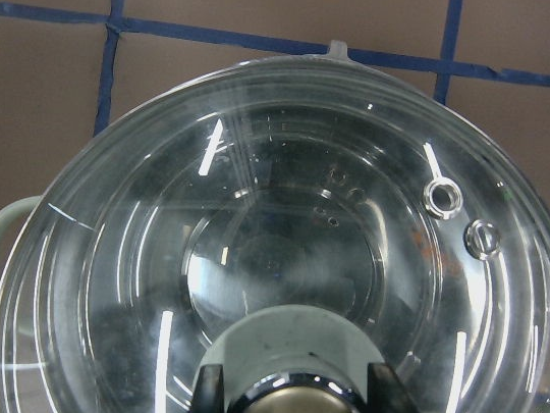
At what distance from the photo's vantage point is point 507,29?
34.9 cm

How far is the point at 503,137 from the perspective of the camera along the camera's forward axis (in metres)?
0.35

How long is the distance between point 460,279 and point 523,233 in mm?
37

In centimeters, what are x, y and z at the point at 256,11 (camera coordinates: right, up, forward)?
(-1.4, 13.9, 34.2)

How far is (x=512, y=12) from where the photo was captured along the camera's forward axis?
0.35 m

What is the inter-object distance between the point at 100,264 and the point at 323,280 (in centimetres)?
11.0

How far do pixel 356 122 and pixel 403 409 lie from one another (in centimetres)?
12.1

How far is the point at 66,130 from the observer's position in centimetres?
34.1

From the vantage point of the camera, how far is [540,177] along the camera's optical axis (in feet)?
1.16

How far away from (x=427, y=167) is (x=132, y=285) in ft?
0.49

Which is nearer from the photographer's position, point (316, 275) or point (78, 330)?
point (78, 330)

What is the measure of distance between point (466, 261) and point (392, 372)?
0.302ft

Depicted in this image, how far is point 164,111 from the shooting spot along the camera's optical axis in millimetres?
191

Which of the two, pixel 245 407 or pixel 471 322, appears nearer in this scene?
pixel 245 407

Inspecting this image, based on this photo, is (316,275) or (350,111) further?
(316,275)

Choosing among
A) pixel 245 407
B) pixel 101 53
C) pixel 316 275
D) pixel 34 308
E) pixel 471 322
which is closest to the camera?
pixel 245 407

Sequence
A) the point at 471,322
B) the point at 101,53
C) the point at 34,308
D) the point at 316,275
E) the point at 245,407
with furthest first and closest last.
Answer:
1. the point at 101,53
2. the point at 316,275
3. the point at 471,322
4. the point at 34,308
5. the point at 245,407

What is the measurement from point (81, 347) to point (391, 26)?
29.1cm

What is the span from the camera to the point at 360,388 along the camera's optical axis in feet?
0.50

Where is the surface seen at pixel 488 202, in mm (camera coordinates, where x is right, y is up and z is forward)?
(90, 2, 202)

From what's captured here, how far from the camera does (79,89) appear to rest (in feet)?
1.12

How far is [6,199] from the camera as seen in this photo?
13.50 inches

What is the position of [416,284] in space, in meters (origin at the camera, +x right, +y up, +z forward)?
(0.074, -0.041, 0.252)
